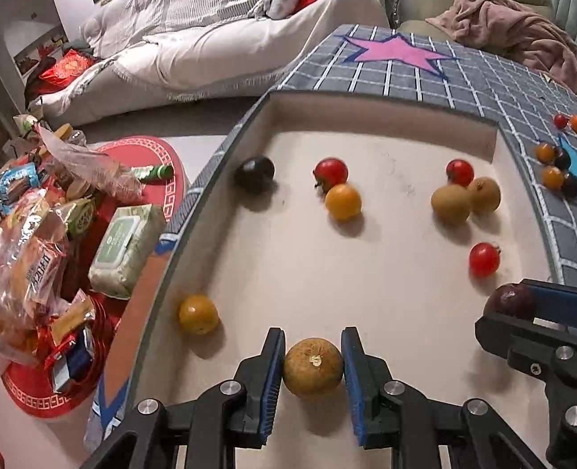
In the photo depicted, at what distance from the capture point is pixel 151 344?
110 millimetres

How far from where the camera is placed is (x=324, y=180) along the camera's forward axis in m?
0.17

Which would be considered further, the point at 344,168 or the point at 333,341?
the point at 344,168

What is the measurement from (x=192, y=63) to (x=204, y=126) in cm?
34.9

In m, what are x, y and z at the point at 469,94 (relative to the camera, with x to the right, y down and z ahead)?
(0.224, -0.190, 0.265)

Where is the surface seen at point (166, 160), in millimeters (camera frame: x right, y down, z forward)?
(-280, -173, 573)

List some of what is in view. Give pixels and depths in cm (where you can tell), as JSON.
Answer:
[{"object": "white sofa", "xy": [230, 40], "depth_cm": 87.3}, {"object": "brown round fruit", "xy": [313, 371], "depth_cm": 9.1}, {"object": "shallow white tray", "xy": [382, 107], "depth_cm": 20.5}, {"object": "pink blanket", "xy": [520, 36]}]

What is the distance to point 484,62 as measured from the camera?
34.9 cm

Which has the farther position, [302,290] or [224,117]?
[224,117]

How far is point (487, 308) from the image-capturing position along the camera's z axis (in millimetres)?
96

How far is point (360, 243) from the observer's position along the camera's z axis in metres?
0.16

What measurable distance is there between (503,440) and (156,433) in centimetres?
9.2

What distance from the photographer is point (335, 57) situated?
1.110ft

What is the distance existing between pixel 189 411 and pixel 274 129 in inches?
8.74

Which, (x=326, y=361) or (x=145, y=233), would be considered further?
(x=145, y=233)

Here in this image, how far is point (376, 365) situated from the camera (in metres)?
0.09

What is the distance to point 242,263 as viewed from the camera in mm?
161

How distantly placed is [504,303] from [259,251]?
135 mm
